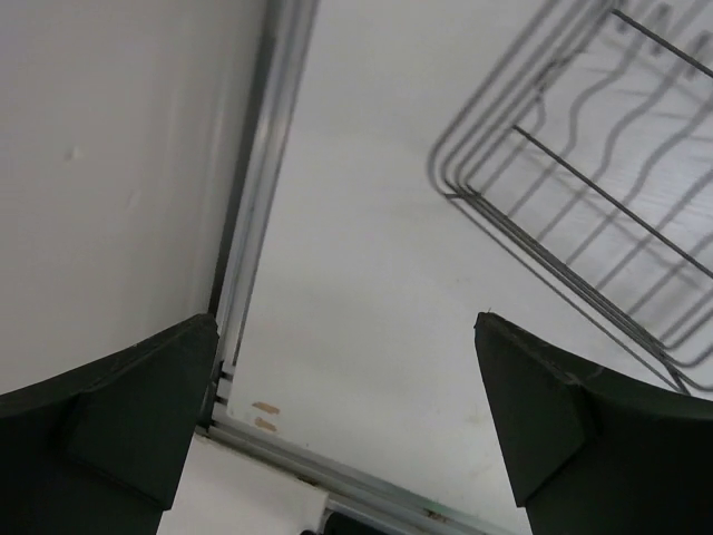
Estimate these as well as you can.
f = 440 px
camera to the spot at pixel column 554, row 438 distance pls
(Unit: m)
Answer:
About 0.090 metres
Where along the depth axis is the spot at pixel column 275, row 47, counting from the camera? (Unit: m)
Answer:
About 0.461 metres
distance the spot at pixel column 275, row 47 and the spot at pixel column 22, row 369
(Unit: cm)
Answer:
About 37.8 centimetres
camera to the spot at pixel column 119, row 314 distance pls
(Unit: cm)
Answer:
About 39.7 centimetres
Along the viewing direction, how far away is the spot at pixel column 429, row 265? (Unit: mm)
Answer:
About 403 millimetres
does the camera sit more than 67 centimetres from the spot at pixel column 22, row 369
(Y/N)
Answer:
N
